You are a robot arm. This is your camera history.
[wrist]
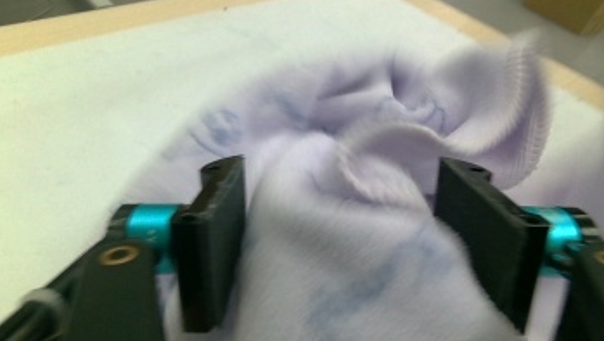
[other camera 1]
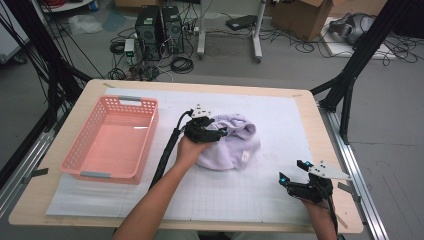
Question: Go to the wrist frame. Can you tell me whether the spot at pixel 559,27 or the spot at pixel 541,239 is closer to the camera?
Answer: The spot at pixel 541,239

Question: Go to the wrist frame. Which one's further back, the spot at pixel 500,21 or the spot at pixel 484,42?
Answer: The spot at pixel 500,21

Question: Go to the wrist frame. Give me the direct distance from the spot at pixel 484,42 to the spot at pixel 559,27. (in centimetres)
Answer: 242.9 cm

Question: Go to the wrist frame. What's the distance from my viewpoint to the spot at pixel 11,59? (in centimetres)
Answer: 23.0 cm

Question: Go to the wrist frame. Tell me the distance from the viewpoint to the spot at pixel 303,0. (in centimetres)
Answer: 36.3 cm

